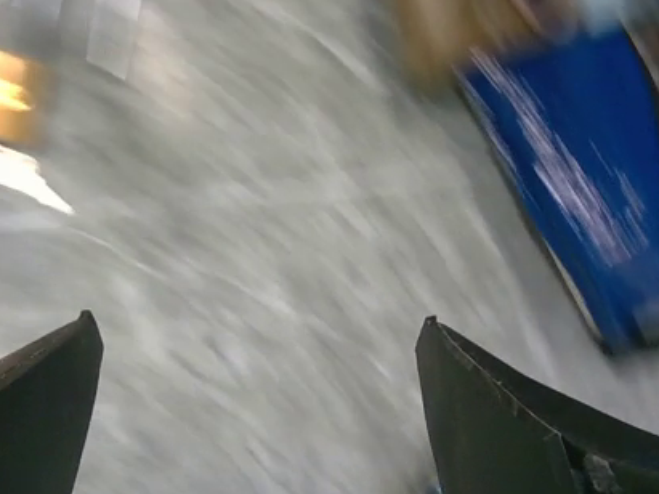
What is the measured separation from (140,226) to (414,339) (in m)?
0.174

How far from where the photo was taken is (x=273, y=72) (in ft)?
1.180

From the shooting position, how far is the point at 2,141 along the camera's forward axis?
1.032 ft

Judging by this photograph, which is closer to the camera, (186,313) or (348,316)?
(186,313)

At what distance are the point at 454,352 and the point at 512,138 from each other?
244mm

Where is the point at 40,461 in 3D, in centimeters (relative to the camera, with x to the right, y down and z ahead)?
(-5.2, 3.9, 10.9)

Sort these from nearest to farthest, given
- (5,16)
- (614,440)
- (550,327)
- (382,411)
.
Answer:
(614,440) → (5,16) → (382,411) → (550,327)

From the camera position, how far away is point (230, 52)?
353mm

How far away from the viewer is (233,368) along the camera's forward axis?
1.174ft

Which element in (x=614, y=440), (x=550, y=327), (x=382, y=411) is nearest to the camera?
(x=614, y=440)

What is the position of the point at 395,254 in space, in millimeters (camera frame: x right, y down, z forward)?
(39, 4, 380)

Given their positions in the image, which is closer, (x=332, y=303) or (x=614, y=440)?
(x=614, y=440)

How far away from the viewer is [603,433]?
0.084m

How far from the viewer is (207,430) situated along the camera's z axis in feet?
1.164

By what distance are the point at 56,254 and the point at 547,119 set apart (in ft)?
0.888

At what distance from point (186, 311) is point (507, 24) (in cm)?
22.8

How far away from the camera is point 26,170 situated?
32.8cm

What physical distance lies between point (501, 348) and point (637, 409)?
4.20 inches

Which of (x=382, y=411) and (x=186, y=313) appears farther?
(x=382, y=411)

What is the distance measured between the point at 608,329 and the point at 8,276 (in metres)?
0.324

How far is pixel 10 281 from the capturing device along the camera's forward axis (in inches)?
12.87

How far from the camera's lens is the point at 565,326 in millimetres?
409

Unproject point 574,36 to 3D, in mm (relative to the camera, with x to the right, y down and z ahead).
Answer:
(128, -110, 342)
